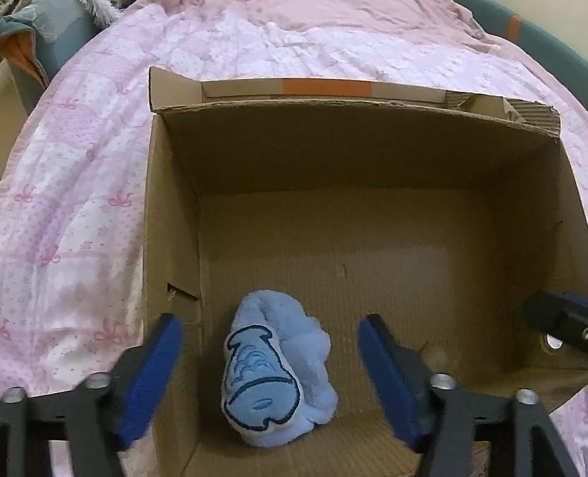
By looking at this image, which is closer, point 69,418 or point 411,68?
point 69,418

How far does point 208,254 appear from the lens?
223 millimetres

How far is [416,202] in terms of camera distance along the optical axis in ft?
0.829

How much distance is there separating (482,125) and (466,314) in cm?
15.1

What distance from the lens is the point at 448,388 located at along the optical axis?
0.231 feet

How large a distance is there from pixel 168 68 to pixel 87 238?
0.310 meters

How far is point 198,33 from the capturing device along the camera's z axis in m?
0.520

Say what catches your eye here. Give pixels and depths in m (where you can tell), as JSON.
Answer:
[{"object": "light blue plush toy", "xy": [274, 377], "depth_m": 0.153}, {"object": "pink quilt", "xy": [80, 193], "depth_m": 0.261}, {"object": "open cardboard box", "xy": [182, 204], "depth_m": 0.180}, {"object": "green cushion", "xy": [545, 50]}]

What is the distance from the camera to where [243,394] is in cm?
14.6

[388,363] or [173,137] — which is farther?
[173,137]

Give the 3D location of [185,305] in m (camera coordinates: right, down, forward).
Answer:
(-0.063, 0.040, 0.173)

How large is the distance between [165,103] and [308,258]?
0.144 m

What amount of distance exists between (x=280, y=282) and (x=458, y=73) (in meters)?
0.701

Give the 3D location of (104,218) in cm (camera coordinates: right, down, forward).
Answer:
(-17.5, -1.8, 25.4)

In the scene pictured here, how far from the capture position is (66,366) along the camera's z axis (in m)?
0.182

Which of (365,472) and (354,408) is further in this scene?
(354,408)

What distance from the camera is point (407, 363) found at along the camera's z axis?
0.082 m

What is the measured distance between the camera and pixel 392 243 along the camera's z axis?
9.46 inches
